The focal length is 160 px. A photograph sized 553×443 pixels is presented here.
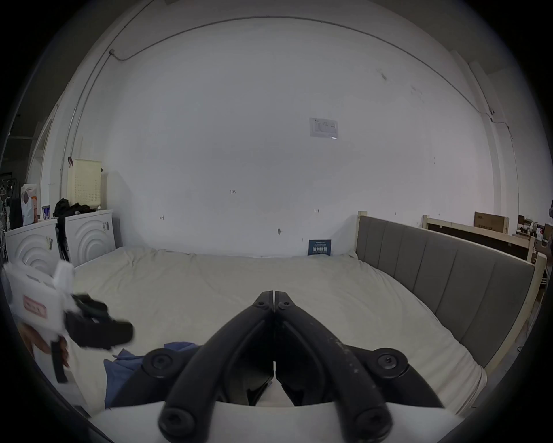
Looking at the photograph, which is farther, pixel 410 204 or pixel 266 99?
pixel 410 204

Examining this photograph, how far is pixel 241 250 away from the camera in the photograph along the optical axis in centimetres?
120.5

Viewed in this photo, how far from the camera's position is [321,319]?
48.7cm

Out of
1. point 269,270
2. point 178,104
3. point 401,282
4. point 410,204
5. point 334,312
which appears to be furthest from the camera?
point 410,204

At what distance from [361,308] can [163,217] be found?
1474 mm

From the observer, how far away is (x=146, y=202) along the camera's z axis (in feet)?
3.745

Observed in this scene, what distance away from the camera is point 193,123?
106.2 centimetres

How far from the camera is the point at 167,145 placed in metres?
1.080

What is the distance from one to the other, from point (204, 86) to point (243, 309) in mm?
1640

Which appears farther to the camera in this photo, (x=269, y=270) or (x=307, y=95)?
(x=307, y=95)

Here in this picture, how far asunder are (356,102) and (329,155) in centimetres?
61.5

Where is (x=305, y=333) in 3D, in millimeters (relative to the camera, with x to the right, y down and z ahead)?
(13, 50, 62)

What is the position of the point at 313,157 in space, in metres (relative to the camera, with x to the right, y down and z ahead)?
(0.270, -0.474, 1.129)

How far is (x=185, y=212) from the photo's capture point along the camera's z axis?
3.812 ft

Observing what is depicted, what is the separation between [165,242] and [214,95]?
131.3cm

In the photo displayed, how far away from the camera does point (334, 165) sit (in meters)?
1.139

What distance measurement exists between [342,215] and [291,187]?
447mm

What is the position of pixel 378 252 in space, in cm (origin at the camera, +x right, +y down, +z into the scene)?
(58.6, 17.4, 81.1)

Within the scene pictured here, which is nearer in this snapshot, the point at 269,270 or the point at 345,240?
the point at 269,270

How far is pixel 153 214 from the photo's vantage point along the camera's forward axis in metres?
1.157

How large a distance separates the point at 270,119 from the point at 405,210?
1.400 metres

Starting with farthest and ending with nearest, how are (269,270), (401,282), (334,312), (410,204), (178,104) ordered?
(410,204) > (178,104) > (269,270) > (401,282) > (334,312)

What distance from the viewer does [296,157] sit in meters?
1.126
